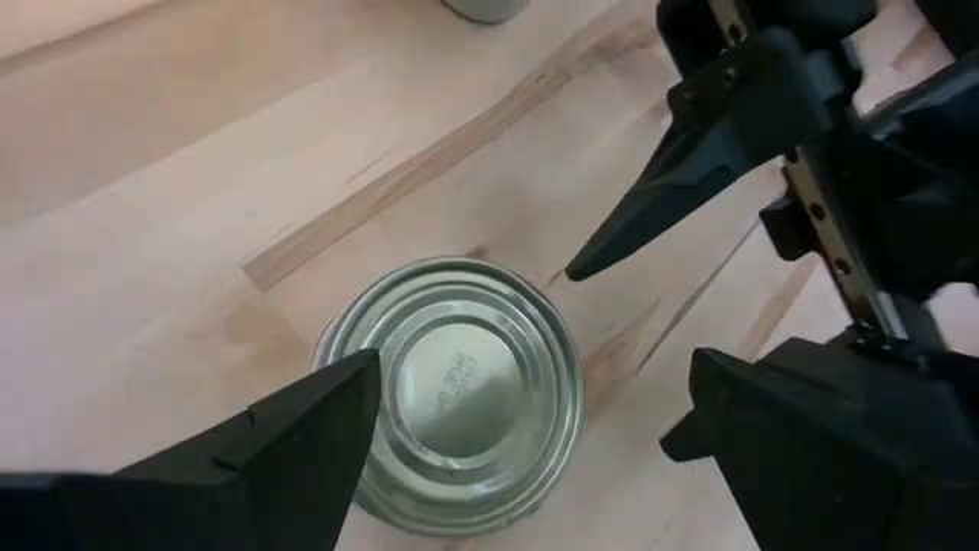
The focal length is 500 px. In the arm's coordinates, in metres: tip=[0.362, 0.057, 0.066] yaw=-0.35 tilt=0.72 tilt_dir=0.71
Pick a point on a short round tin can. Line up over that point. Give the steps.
Short round tin can: at (448, 394)
Where the gripper would land: (475, 377)
Offset right in the picture ≈ -0.008 m
Offset up in the picture ≈ -0.004 m
Picture right, in the arm's axes = (cos(yaw), sin(yaw)) = (cos(-0.35), sin(-0.35)) = (0.939, -0.343)
Picture up, in the arm's axes = (-sin(yaw), cos(yaw)) = (0.343, 0.939)
Move = offset right · picture right + offset up · picture up = -0.008 · (0.939, -0.343) + (-0.004) · (0.343, 0.939) = (-0.009, -0.001) m
New position = tip + move = (0.362, 0.057) + (-0.009, -0.001) = (0.353, 0.056) m
Length of the move = √((-0.009)² + (-0.001)²) = 0.009 m
Lined up before moving (within 0.02 m)? 0.009 < 0.02, so yes
